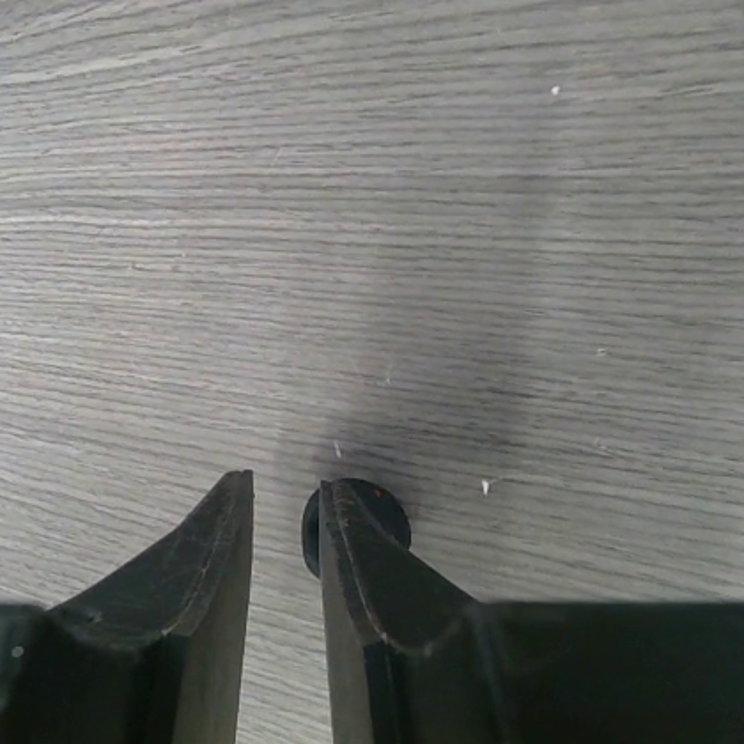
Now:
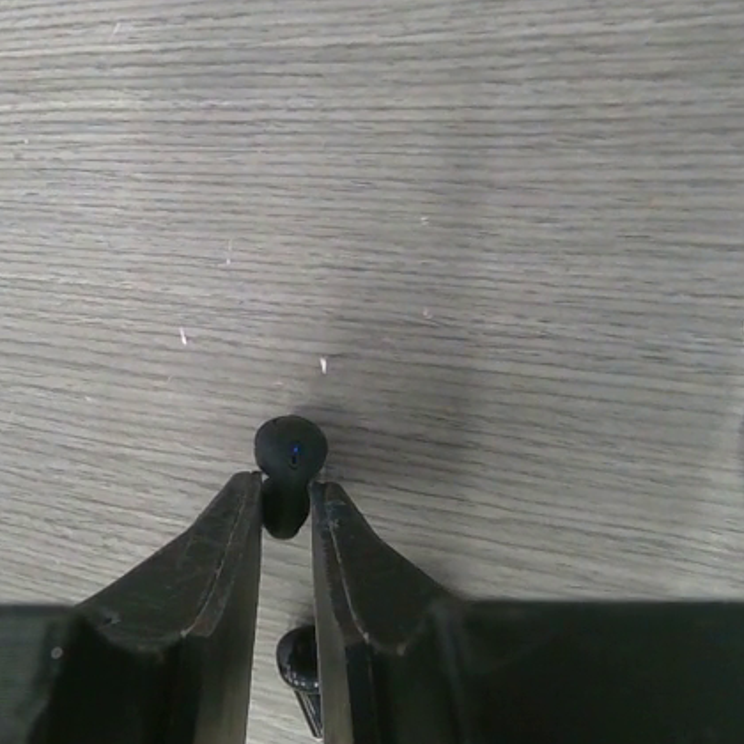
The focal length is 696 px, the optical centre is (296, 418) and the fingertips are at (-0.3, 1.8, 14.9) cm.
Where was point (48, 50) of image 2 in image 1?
[209, 170]
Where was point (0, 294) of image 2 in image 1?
[150, 397]
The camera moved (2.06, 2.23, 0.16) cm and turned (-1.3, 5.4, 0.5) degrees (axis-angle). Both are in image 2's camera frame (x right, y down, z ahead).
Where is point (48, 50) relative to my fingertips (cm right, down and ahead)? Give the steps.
Match in image 1: (209, 170)
Lens distortion: small
Corrected for the turn = (209, 170) rotated by (1.3, -5.4, -0.5) degrees = (138, 149)
Parallax in y = 149 - 50 = 99 px
Pixels from centre = 149 - 418 = -269 px
Depth = (focal length * move down - pixels from centre * move ahead) / parallax = (696 * 2.23 - (-269) * 0.16) / 99 = (1552.08 - (-43.04)) / 99 = 1595.12 / 99 = 16.1 cm
Right of the camera = (x - centre x) * depth / focal length = (48 - 296) * 16.1 / 696 = -5.7 cm
Down from the camera = (y - centre y) * depth / focal length = (50 - 418) * 16.1 / 696 = -8.5 cm
Offset = (right, down, depth) - fingertips = (-5.7, -8.5, 16.1) - (-0.3, 1.8, 14.9) = (-5.4, -10.3, 1.2) cm
If I closed now, would that point be between the fingertips? no
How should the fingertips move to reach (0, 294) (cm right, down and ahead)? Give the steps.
Match in image 1: (150, 397)
Lens distortion: small
Corrected for the turn = (150, 397) rotated by (1.3, -5.4, -0.5) degrees = (79, 382)
Parallax in y = 382 - 294 = 88 px
Pixels from centre = 382 - 418 = -36 px
Depth = (focal length * move down - pixels from centre * move ahead) / parallax = (696 * 2.23 - (-36) * 0.16) / 88 = (1552.08 - (-5.76)) / 88 = 1557.84 / 88 = 17.7 cm
Right of the camera = (x - centre x) * depth / focal length = (0 - 296) * 17.7 / 696 = -7.5 cm
Down from the camera = (y - centre y) * depth / focal length = (294 - 418) * 17.7 / 696 = -3.2 cm
Offset = (right, down, depth) - fingertips = (-7.5, -3.2, 17.7) - (-0.3, 1.8, 14.9) = (-7.2, -5.0, 2.8) cm
If I closed now, would that point be between the fingertips? no
